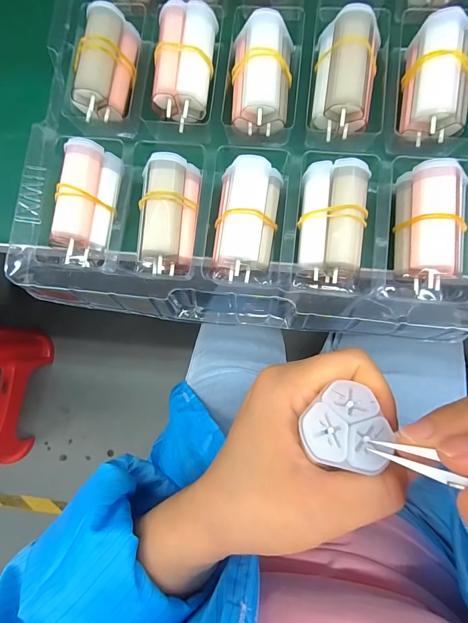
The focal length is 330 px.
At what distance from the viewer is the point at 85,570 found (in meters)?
0.170

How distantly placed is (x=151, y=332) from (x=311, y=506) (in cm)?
85.5

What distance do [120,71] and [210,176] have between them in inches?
3.88

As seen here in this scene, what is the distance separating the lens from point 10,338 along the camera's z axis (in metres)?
0.859

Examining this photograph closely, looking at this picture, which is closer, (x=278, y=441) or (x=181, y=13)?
(x=278, y=441)

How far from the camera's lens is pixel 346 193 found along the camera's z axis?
0.185m

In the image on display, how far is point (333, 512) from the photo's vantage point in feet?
0.423

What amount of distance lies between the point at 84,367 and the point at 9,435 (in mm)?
232

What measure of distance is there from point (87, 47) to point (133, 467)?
0.289m

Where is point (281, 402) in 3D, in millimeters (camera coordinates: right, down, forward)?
(21, 40, 144)

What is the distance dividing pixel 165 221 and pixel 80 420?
0.897 metres

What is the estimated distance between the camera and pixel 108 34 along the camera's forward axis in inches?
8.49

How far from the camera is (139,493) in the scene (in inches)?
9.01

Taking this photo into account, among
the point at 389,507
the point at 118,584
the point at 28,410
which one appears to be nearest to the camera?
the point at 389,507

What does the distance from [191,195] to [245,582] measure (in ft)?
0.709

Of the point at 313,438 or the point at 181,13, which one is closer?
the point at 313,438

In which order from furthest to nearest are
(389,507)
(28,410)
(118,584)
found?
(28,410)
(118,584)
(389,507)

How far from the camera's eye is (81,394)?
3.040 ft

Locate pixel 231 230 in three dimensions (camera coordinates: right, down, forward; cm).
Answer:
(-0.2, -4.8, 19.3)

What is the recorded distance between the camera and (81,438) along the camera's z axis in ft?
2.977

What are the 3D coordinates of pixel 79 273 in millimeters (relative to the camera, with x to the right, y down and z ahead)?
(-95, -24, 202)

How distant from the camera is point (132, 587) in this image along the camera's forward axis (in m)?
0.160
